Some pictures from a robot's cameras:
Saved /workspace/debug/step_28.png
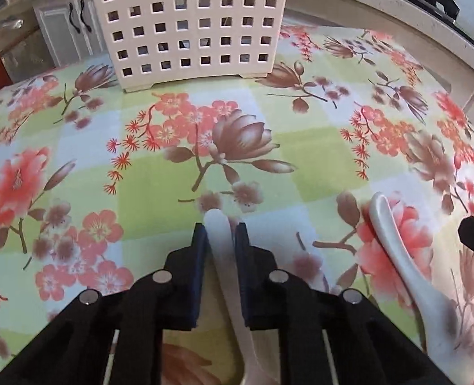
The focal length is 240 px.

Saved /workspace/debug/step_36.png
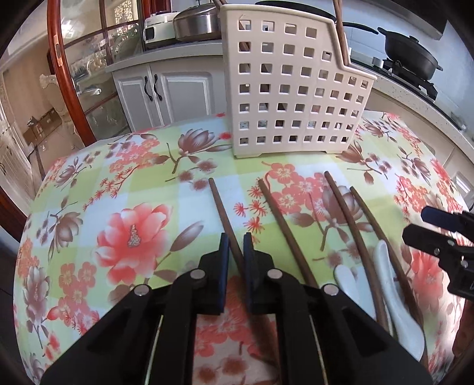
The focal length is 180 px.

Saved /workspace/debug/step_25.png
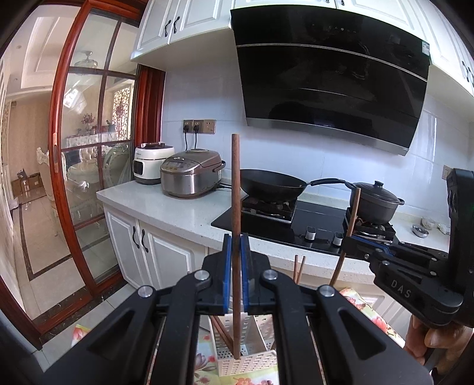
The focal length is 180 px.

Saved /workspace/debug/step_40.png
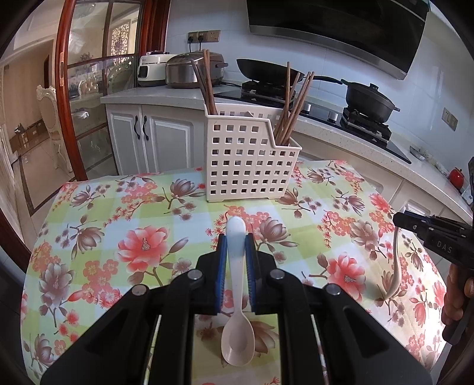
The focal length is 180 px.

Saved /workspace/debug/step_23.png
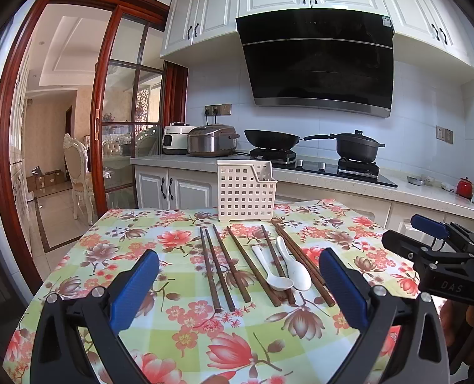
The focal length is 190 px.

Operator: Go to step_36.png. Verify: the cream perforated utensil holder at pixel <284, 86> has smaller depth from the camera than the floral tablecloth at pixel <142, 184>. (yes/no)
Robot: Yes
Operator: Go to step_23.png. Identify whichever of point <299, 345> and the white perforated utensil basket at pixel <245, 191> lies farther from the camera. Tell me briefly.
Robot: The white perforated utensil basket at pixel <245, 191> is more distant.
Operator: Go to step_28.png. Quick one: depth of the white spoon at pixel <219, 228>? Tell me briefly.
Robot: The white spoon at pixel <219, 228> sits about 130mm away.
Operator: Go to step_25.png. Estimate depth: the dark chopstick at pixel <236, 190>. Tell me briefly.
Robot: 130mm or so.
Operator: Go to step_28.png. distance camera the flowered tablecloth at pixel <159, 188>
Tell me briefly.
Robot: Estimated at 144mm.
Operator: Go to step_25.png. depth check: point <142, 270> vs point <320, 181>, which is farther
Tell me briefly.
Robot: My answer is point <142, 270>.
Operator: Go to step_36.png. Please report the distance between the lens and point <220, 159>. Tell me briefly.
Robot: Point <220, 159> sits about 189mm away.
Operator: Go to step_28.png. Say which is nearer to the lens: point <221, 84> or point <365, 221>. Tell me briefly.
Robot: Point <365, 221> is nearer.
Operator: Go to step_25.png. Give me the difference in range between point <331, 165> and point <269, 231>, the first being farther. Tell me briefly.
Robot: It's 269mm deeper.
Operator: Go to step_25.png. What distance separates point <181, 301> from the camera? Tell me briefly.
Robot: Around 62mm.
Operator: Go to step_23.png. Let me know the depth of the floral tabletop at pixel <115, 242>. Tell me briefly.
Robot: 347mm.
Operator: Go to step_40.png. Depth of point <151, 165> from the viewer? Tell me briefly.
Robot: Somewhere near 903mm.
